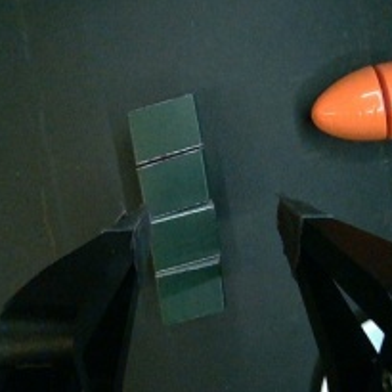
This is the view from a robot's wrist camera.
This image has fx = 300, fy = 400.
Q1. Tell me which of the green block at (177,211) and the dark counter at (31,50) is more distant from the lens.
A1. The dark counter

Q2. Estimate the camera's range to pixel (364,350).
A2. 10.4 cm

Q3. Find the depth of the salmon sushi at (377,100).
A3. 17.2 cm

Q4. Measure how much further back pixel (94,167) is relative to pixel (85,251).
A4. 9.1 cm

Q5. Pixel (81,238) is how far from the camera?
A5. 19.2 cm

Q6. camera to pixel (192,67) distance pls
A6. 19.3 cm

